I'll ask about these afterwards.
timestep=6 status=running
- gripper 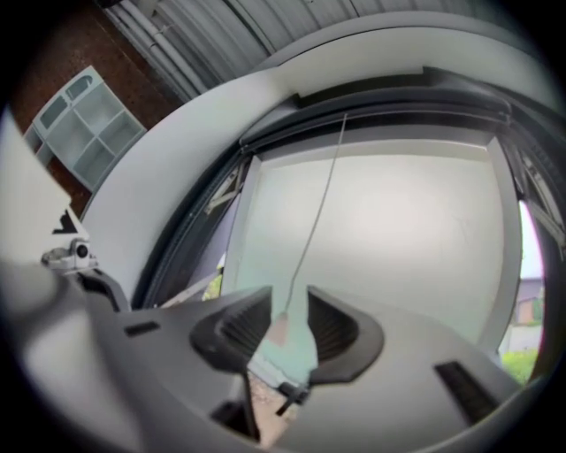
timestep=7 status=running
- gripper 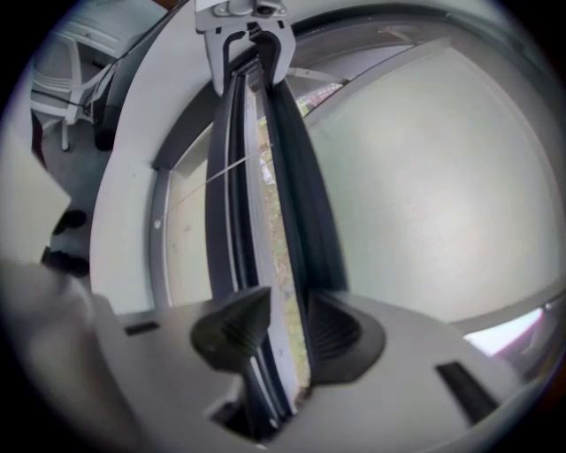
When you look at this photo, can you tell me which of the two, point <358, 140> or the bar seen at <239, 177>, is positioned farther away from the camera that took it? Point <358, 140>.
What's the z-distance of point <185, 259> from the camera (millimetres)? 540 mm.
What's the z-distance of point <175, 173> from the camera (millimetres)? 642 mm.
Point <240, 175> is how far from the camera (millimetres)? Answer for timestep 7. 185 mm.
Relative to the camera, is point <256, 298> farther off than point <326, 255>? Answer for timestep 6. Nope.
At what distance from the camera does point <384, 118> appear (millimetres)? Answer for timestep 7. 283 mm.
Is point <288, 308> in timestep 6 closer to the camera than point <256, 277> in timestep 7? Nope.
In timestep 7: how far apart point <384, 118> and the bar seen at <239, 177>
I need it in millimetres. 459 mm.
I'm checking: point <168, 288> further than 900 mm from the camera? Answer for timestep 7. Nope.
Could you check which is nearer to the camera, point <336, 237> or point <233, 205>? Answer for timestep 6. Point <336, 237>.
